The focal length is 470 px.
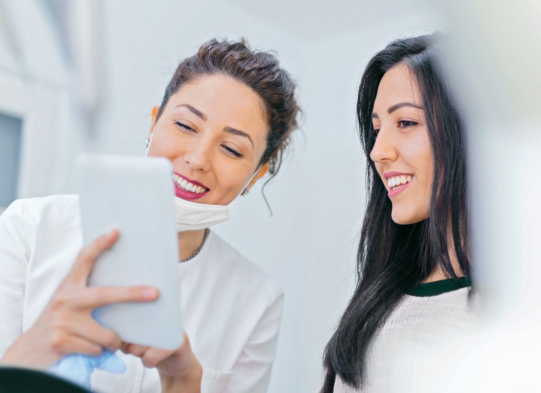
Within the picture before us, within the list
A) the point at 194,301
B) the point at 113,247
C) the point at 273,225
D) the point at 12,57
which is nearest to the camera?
the point at 113,247

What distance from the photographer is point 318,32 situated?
0.92m

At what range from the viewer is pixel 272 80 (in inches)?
37.6

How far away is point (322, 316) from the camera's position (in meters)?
0.89

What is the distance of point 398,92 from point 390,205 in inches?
7.1

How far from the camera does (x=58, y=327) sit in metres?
0.47

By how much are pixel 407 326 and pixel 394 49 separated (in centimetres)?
42

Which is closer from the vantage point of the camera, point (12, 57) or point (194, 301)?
point (12, 57)

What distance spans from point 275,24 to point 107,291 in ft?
2.38

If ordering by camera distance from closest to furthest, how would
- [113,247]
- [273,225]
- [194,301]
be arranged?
[113,247]
[194,301]
[273,225]

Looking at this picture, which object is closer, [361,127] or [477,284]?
[477,284]

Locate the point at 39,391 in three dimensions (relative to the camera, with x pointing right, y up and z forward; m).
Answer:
(-0.19, -0.16, 0.40)

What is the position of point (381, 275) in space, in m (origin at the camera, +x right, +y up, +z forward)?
(0.18, -0.12, 0.74)

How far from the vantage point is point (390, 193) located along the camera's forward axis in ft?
2.32

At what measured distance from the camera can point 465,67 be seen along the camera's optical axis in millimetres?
676

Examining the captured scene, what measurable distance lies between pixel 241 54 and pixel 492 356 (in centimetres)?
69

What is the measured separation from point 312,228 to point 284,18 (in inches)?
17.4

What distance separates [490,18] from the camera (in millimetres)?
684

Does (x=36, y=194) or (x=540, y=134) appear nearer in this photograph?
(x=540, y=134)

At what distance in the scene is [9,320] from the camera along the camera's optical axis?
73 centimetres

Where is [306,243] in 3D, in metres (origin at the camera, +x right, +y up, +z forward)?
(0.07, -0.09, 0.95)

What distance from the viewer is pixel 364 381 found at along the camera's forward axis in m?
0.65

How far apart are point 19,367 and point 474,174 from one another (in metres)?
0.58
